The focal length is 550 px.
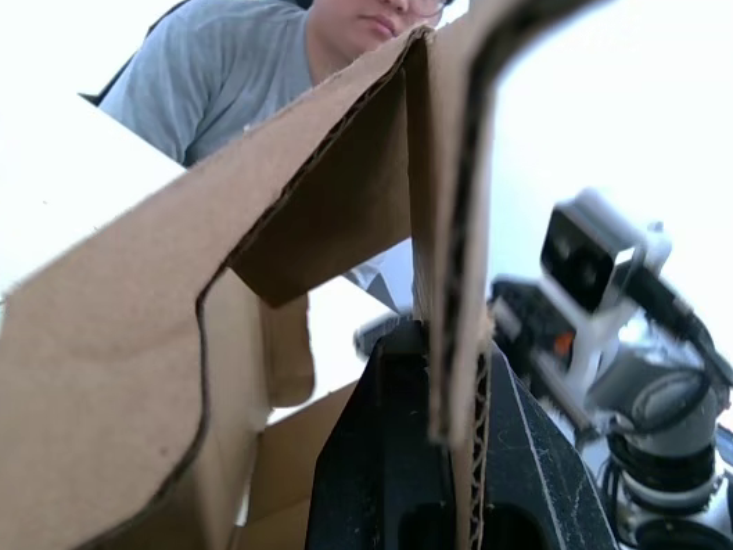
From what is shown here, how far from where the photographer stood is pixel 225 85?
0.804 m

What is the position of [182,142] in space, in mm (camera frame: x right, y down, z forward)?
(-266, -192, 795)

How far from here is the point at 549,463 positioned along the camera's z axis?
64mm

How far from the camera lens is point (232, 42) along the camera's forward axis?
802 mm

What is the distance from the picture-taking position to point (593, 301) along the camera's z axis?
221 millimetres

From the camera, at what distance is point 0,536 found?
60mm

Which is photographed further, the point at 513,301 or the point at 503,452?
the point at 513,301

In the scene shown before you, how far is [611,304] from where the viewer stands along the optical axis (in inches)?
8.63

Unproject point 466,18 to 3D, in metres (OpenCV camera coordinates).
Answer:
(0.011, -0.028, 0.061)

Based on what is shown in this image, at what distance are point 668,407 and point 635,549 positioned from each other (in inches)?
5.82

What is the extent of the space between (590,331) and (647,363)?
7.4cm

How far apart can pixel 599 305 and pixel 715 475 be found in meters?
0.222

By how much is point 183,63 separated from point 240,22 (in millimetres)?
101

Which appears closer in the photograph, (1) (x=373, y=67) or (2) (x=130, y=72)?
(1) (x=373, y=67)

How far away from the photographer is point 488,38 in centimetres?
5.5

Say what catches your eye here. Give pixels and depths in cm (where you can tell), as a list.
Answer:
- small cardboard box [140, 421]
- grey shirt [230, 68]: 80.3 cm

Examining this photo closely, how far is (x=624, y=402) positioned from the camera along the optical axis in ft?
0.959

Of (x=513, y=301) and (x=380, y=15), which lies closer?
(x=513, y=301)
